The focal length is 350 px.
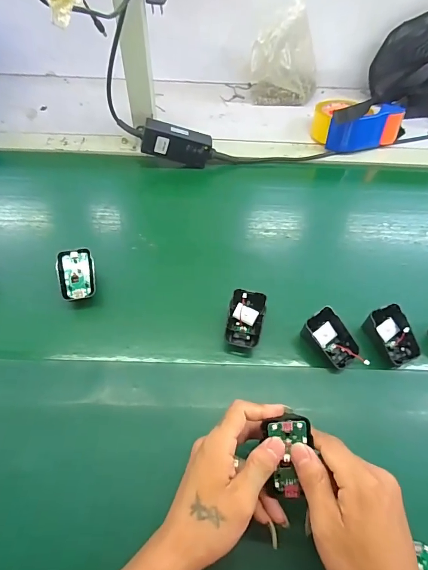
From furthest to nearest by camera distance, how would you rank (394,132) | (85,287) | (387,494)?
1. (394,132)
2. (85,287)
3. (387,494)

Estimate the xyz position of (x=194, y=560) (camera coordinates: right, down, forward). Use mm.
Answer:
(-14, 196, 252)

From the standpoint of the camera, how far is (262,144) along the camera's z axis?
2.172ft

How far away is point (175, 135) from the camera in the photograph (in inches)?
23.05

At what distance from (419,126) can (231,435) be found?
75.7cm

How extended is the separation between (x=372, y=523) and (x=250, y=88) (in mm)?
841

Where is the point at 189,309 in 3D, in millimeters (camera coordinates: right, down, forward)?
(-51, 50, 724)

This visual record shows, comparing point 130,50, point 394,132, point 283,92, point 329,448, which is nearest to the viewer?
point 329,448

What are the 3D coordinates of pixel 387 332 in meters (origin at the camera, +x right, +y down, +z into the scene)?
(0.215, 0.059, 0.437)

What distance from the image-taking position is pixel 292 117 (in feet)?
2.47

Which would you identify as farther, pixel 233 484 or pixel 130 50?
pixel 130 50

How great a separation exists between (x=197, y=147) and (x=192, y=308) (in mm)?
307

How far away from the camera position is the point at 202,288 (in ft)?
2.40

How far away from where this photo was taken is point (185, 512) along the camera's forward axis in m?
0.27

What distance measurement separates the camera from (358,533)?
0.817 ft

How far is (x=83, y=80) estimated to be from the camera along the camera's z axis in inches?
31.71

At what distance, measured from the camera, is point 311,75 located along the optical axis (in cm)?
74.4

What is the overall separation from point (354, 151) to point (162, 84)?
0.47 metres

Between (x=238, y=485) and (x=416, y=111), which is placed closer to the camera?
(x=238, y=485)

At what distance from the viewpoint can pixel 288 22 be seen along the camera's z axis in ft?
2.15

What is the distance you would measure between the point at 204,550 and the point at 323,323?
26.9 centimetres

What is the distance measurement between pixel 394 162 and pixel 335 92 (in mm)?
256

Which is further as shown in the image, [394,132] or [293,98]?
[293,98]
